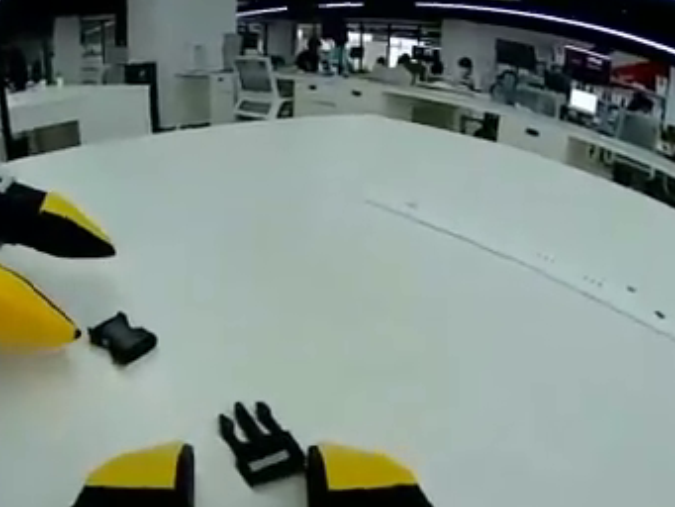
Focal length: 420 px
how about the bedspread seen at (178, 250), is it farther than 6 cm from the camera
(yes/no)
No bedspread in view, so I can't say.

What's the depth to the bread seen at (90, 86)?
The camera can't see the bread from here.

What depth does the camera see the buckle seen at (260, 442) at?
12.5 cm

